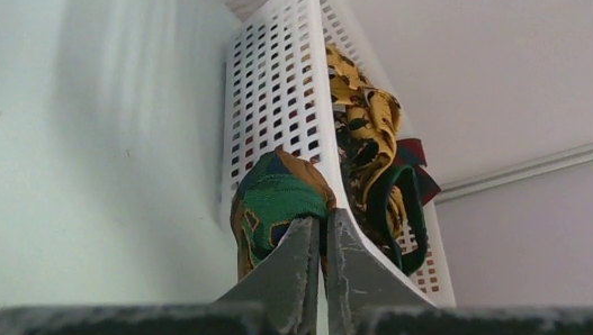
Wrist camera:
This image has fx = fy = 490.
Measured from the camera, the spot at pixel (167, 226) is 294 millimetres away.
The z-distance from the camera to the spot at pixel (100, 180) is 257 millimetres.
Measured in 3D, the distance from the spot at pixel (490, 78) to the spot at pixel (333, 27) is 294 millimetres.
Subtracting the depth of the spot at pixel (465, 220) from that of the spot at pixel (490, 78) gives -324 millimetres.
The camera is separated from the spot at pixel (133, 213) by 271 millimetres.
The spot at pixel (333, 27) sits 459 millimetres from the camera.
